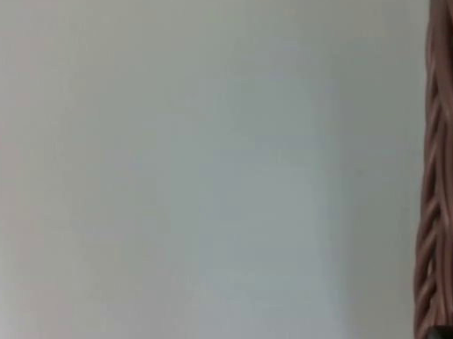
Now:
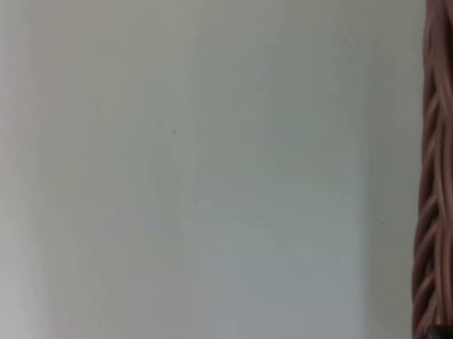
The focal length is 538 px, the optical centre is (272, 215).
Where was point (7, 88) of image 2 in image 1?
out of view
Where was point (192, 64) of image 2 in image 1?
out of view
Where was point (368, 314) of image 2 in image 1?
out of view
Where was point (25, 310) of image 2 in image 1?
out of view
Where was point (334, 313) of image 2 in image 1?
out of view
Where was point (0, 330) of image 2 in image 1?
out of view
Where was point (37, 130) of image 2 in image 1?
out of view
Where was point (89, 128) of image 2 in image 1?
out of view
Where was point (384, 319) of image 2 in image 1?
out of view
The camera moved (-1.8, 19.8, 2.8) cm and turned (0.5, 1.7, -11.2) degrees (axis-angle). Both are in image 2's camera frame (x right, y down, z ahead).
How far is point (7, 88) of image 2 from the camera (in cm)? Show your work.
Match in image 1: out of view, so can't triangulate
Depth by eye ≈ 21.7 cm
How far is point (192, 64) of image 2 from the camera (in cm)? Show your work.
Match in image 1: out of view, so can't triangulate
Depth by eye ≈ 24.2 cm
